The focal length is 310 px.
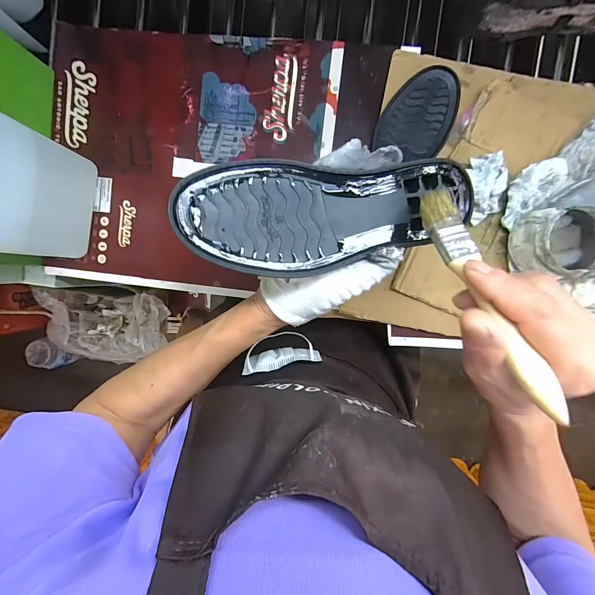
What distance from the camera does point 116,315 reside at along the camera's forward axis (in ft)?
3.553

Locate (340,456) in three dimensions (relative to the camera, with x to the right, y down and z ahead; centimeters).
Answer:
(2.4, 9.0, 17.7)

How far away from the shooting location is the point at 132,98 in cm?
41.7

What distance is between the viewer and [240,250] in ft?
0.688

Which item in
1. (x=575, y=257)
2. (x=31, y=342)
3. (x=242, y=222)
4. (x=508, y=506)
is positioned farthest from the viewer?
(x=31, y=342)

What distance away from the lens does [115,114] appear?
1.369ft

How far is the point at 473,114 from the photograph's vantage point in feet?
1.180

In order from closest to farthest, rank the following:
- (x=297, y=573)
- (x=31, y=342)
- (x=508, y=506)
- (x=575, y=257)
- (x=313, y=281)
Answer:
(x=297, y=573), (x=313, y=281), (x=508, y=506), (x=575, y=257), (x=31, y=342)

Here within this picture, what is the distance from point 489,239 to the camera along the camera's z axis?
37.3 cm

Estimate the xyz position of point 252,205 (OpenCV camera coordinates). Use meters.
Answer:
(-0.031, -0.062, 0.212)

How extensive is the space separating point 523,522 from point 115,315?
1.161 metres

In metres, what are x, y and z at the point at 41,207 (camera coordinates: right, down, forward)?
(-0.273, -0.096, 0.334)

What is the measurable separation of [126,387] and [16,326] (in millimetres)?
1034

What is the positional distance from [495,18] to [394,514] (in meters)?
0.539

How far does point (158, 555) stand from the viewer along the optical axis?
14.6cm

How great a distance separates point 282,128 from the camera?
0.400 metres

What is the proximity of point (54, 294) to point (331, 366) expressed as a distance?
1.052 m

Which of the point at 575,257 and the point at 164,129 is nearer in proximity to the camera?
the point at 575,257

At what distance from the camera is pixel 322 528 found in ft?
0.568

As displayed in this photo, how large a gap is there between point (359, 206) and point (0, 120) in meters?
0.333

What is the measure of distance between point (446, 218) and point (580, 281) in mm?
283

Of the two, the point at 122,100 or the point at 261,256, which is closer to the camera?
the point at 261,256

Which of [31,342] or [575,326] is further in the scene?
[31,342]
